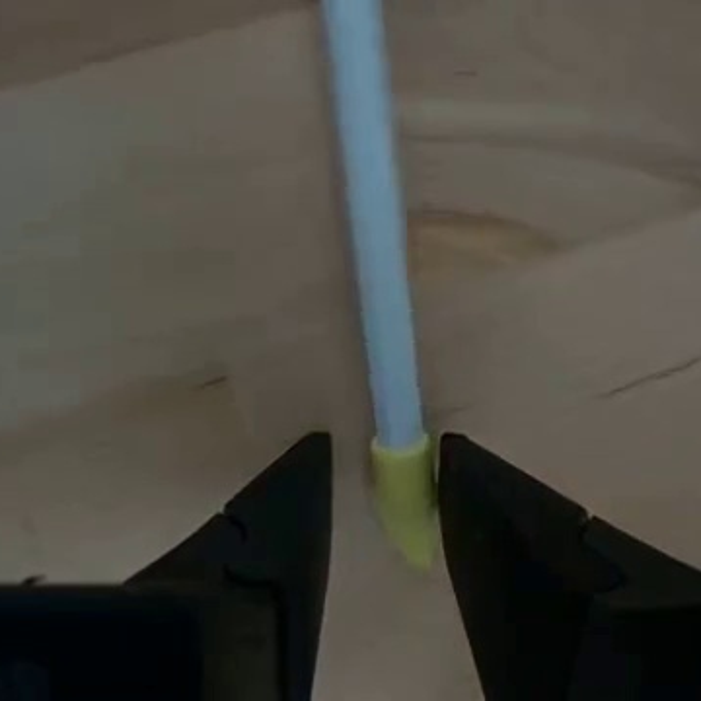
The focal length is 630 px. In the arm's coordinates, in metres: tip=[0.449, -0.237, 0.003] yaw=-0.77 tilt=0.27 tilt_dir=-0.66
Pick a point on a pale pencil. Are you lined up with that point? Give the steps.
Pale pencil: at (368, 254)
Where the gripper would land: (391, 465)
Error right in the image ≈ -0.004 m
Error up in the image ≈ 0.035 m
Image right, in the arm's axes = (cos(yaw), sin(yaw)) = (cos(-0.77), sin(-0.77)) = (0.718, -0.696)
Image up, in the arm's axes = (-sin(yaw), cos(yaw)) = (0.696, 0.718)
Move = error right * image right + error up * image up = -0.004 * (0.718, -0.696) + 0.035 * (0.696, 0.718) = (0.021, 0.028) m
Target = tip + move = (0.449, -0.237) + (0.021, 0.028) = (0.470, -0.209) m
Distance to move = sqrt(0.021^2 + 0.028^2) = 0.035 m
Lined up (within 0.02 m)? 0.035 >= 0.02, so no
